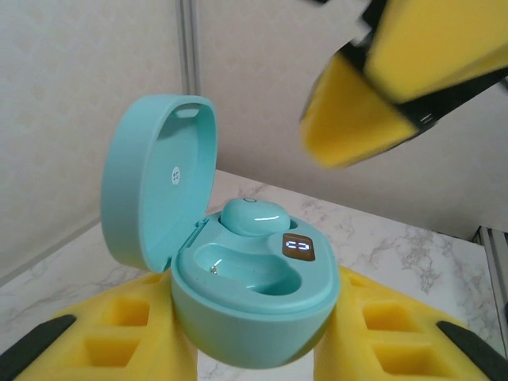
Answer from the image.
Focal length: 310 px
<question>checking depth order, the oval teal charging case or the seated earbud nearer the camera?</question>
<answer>The oval teal charging case</answer>
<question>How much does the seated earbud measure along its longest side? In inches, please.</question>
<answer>Around 0.8 in</answer>
